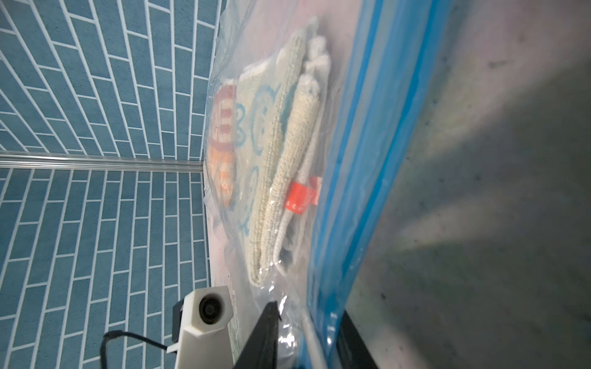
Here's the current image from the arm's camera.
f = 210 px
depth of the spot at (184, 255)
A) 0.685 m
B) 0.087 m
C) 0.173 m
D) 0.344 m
A) 0.685 m
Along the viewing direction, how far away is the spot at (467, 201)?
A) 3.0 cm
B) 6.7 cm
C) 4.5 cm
B) 6.7 cm
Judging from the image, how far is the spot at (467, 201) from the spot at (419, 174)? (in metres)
0.018 m
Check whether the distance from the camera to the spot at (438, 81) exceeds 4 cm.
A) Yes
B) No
A) Yes
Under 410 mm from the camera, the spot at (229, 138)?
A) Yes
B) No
A) Yes
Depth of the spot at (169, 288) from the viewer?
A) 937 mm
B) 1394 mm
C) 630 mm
C) 630 mm
